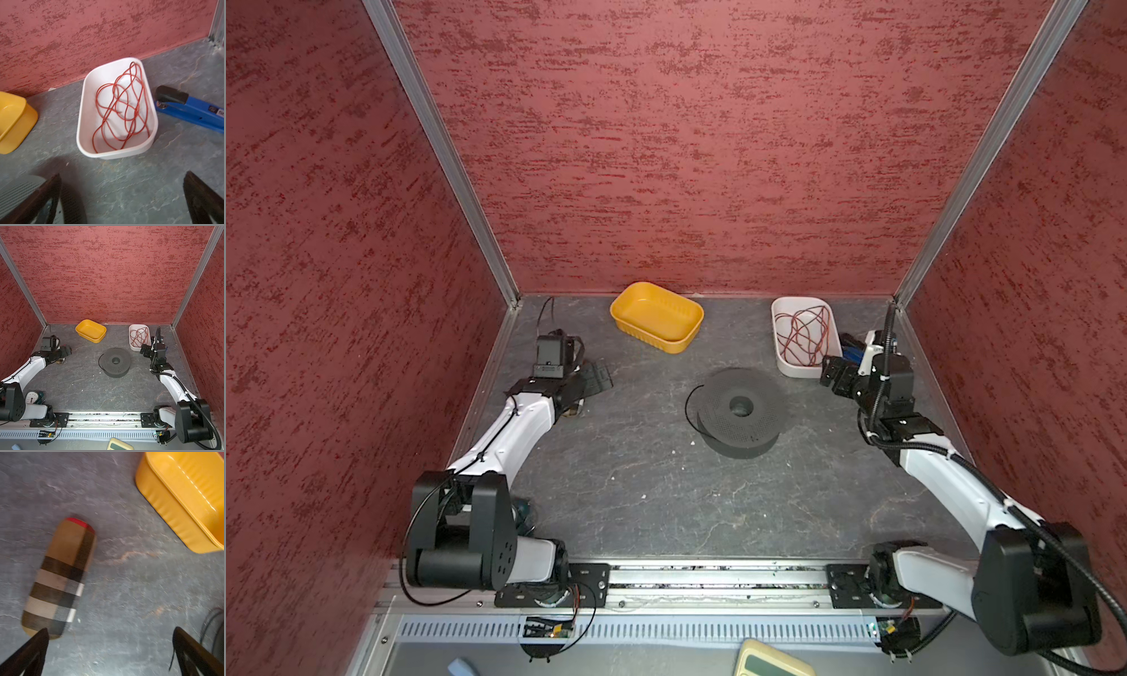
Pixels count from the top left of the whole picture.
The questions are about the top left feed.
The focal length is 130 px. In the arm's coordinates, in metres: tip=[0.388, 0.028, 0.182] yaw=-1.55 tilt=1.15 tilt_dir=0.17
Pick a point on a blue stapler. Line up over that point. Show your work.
Blue stapler: at (195, 110)
Where the gripper would land: (149, 198)
Error right in the image: about 0.112 m
Error up in the image: about 0.126 m
Image right, in the arm's axes = (cos(yaw), sin(yaw)) = (cos(-1.55), sin(-1.55)) = (0.021, -1.000)
Image up, in the arm's axes = (-sin(yaw), cos(yaw)) = (1.000, 0.021)
Move = error right * image right + error up * image up = 0.112 * (0.021, -1.000) + 0.126 * (1.000, 0.021) = (0.128, -0.109) m
Target = tip + move = (0.388, 0.028) + (0.128, -0.109) = (0.516, -0.081) m
Length of the move = sqrt(0.128^2 + (-0.109)^2) = 0.168 m
Lined up before the move (within 0.02 m)? 0.168 >= 0.02, so no
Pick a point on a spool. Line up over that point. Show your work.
Spool: at (11, 193)
Where the gripper would land: (149, 198)
Error right in the image: about -0.237 m
Error up in the image: about 0.008 m
Image right, in the arm's axes = (cos(yaw), sin(yaw)) = (cos(-1.55), sin(-1.55)) = (0.021, -1.000)
Image up, in the arm's axes = (-sin(yaw), cos(yaw)) = (1.000, 0.021)
Move = error right * image right + error up * image up = -0.237 * (0.021, -1.000) + 0.008 * (1.000, 0.021) = (0.003, 0.237) m
Target = tip + move = (0.388, 0.028) + (0.003, 0.237) = (0.391, 0.265) m
Length of the move = sqrt(0.003^2 + 0.237^2) = 0.237 m
Lined up before the move (within 0.02 m)? 0.237 >= 0.02, so no
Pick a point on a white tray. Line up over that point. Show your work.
White tray: at (83, 93)
Where the gripper would land: (149, 198)
Error right in the image: about -0.128 m
Error up in the image: about 0.209 m
Image right, in the arm's axes = (cos(yaw), sin(yaw)) = (cos(-1.55), sin(-1.55)) = (0.021, -1.000)
Image up, in the arm's axes = (-sin(yaw), cos(yaw)) = (1.000, 0.021)
Move = error right * image right + error up * image up = -0.128 * (0.021, -1.000) + 0.209 * (1.000, 0.021) = (0.206, 0.132) m
Target = tip + move = (0.388, 0.028) + (0.206, 0.132) = (0.594, 0.160) m
Length of the move = sqrt(0.206^2 + 0.132^2) = 0.245 m
Lined up before the move (within 0.02 m)? 0.245 >= 0.02, so no
